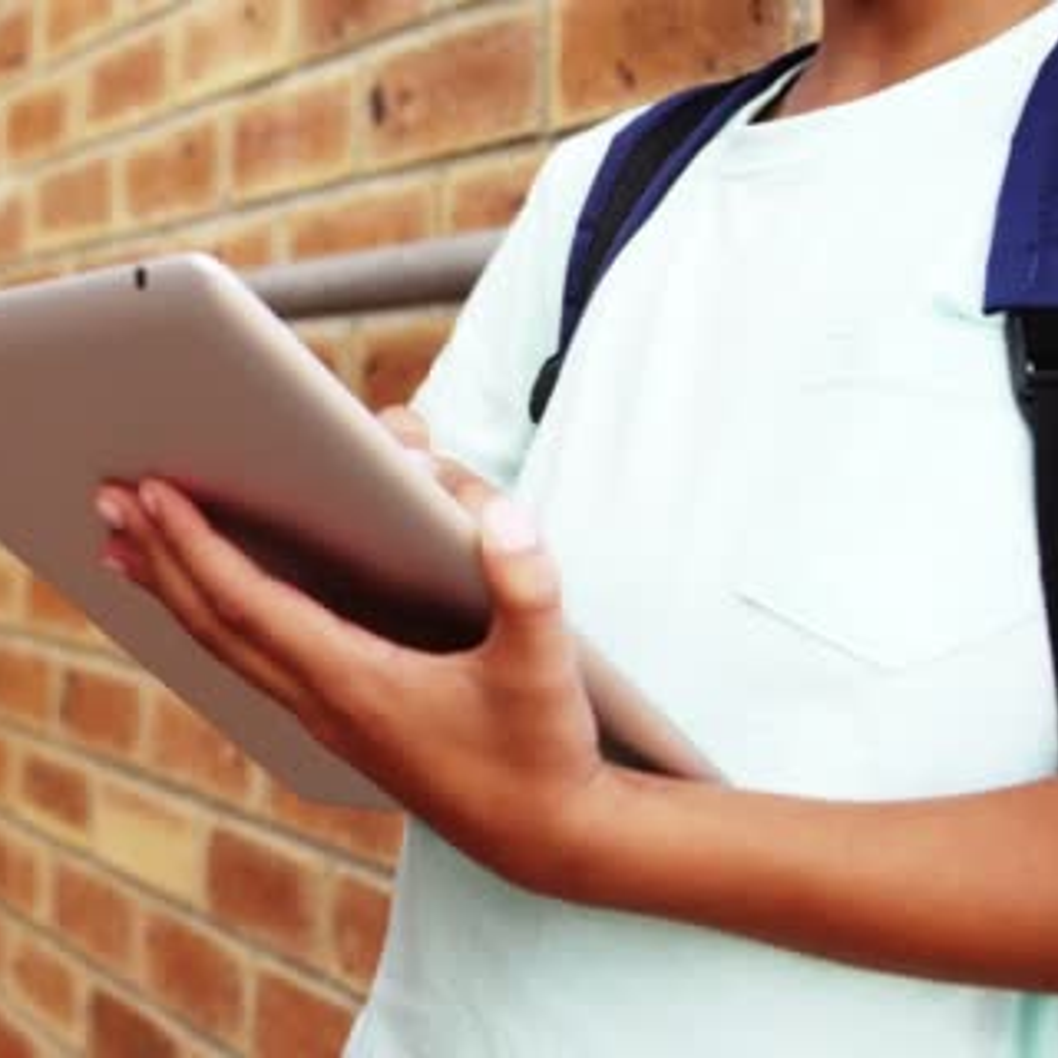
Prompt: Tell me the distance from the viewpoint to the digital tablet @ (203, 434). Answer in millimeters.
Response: ~784 mm

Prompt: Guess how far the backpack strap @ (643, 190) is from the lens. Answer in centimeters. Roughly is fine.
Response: ~87 cm

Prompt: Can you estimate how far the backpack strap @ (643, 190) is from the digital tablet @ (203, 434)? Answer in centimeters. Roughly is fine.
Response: ~17 cm

